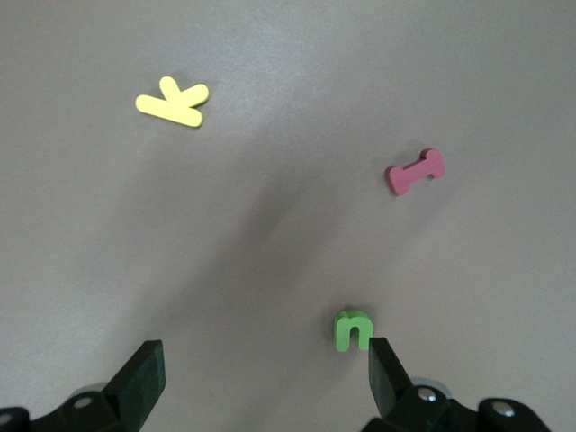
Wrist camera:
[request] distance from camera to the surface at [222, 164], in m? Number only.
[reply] 0.194
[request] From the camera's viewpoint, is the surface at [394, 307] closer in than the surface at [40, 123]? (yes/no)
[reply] no
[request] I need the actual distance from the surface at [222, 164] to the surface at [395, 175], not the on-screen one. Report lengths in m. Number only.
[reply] 0.098
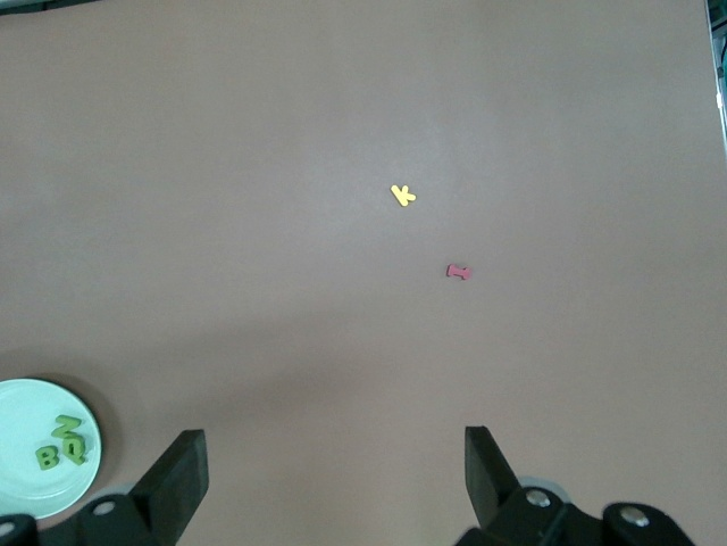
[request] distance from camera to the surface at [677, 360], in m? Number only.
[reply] 0.677
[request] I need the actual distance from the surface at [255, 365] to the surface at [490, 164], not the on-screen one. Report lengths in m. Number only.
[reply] 0.446
